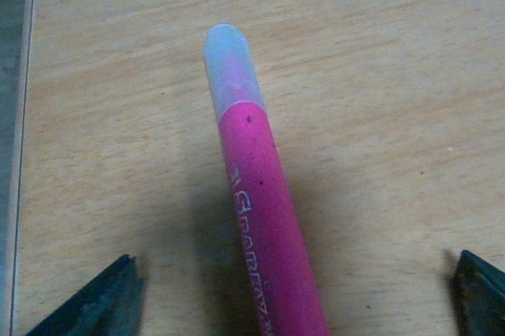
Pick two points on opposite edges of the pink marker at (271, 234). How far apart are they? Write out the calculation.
Physical size ≈ 1.5 cm
Opposite edges: (241, 243), (298, 227)
Apparent size = √((298 − 241)² + (243 − 227)²) = 59 px
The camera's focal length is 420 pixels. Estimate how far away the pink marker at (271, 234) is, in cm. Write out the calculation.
Distance from the camera = focal length × physical size ÷ apparent size = 420 × 1.5 ÷ 59 = 10.7 cm
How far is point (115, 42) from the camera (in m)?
0.165
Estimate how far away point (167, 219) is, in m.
0.123
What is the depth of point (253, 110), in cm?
12.3
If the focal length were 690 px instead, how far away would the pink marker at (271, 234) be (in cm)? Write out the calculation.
Distance from the camera = focal length × physical size ÷ apparent size = 690 × 1.5 ÷ 59 = 17.5 cm
